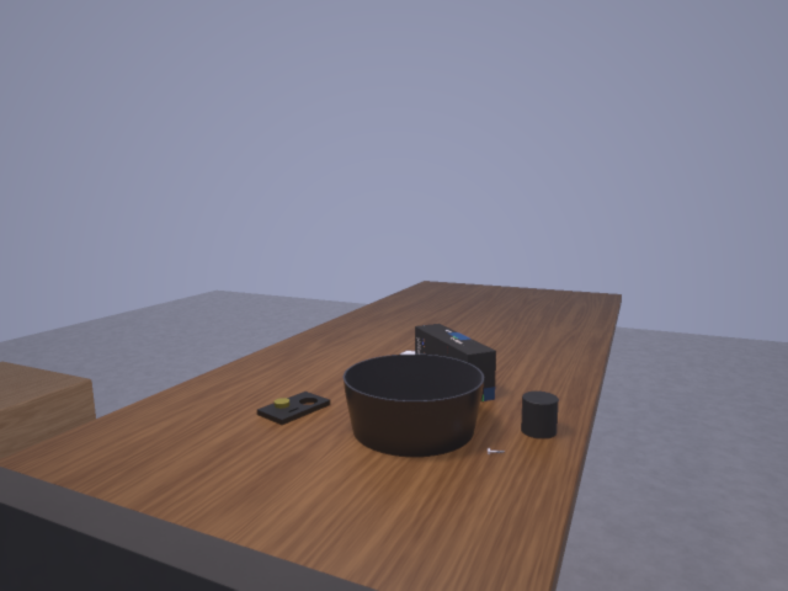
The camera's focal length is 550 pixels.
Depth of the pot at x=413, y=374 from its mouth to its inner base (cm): 7
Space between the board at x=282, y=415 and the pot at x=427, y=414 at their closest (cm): 6
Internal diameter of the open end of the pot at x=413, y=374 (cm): 19
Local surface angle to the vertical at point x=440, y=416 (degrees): 8
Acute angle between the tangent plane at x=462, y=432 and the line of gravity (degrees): 10
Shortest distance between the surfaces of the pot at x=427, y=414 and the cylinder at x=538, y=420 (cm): 6
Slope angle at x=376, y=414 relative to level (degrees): 82
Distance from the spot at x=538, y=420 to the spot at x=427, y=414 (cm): 16
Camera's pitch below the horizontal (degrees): 11
